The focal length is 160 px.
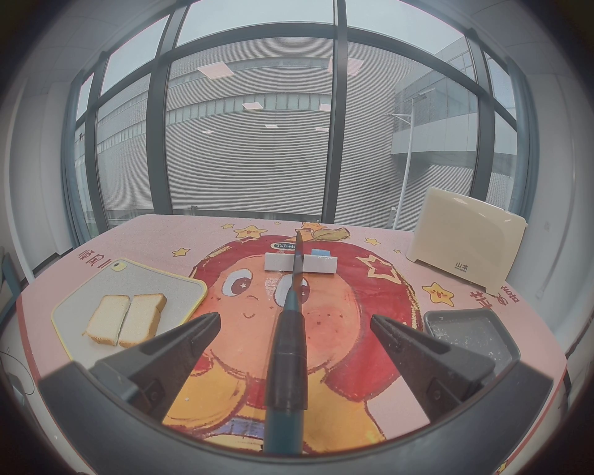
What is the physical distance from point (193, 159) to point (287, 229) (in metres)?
1.268

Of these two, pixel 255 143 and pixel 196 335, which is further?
pixel 255 143

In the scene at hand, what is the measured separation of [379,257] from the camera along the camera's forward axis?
313 millimetres

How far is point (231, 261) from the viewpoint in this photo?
27.5cm

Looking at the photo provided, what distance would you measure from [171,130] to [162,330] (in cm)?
166.0

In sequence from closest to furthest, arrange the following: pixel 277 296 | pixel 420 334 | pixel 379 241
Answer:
pixel 420 334 → pixel 277 296 → pixel 379 241

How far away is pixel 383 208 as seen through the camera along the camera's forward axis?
116.6 centimetres

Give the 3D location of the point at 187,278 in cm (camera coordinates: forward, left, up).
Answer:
(21.6, 16.6, -6.3)

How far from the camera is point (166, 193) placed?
1203 mm

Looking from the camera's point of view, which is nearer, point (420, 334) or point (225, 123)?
point (420, 334)

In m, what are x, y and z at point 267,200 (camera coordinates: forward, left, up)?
(1.258, 0.227, 0.291)

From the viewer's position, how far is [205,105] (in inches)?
37.29

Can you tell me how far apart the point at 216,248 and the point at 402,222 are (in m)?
1.331

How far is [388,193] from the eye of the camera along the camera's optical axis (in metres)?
1.117

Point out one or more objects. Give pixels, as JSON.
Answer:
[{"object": "dark grey tray", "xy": [474, 332]}, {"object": "cream toaster", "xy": [466, 237]}, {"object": "dark-handled knife", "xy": [289, 345]}]

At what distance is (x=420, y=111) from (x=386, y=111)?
277 mm

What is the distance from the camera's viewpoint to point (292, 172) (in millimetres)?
1151

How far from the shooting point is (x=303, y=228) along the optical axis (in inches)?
17.43
